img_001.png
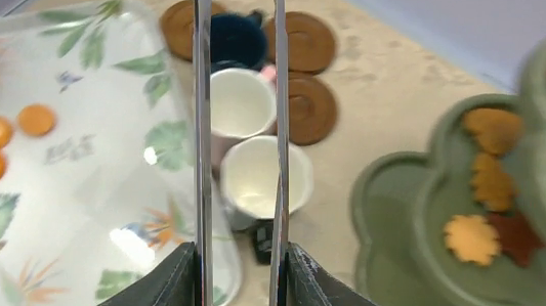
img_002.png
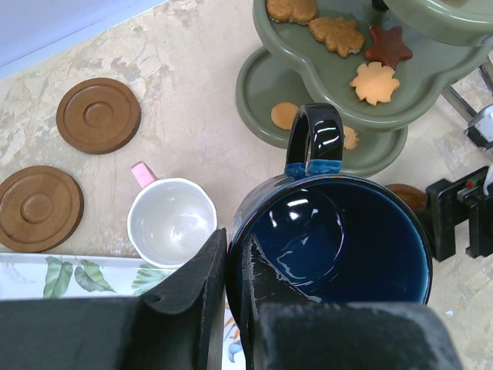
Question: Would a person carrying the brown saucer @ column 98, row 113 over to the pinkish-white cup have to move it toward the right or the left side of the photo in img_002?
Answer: right

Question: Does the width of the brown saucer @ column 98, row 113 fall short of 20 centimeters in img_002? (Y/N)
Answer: Y

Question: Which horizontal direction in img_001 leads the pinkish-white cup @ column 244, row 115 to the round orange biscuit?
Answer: left

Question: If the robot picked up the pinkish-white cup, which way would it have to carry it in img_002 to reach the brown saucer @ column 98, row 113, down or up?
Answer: up

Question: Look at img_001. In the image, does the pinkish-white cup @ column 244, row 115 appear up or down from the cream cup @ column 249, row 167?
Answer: up

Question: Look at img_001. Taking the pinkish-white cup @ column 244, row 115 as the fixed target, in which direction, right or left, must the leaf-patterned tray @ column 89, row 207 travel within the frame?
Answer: right

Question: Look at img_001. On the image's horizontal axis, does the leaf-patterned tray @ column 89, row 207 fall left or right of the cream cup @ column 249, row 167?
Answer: left

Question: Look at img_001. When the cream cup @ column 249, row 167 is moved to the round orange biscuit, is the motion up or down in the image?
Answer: up

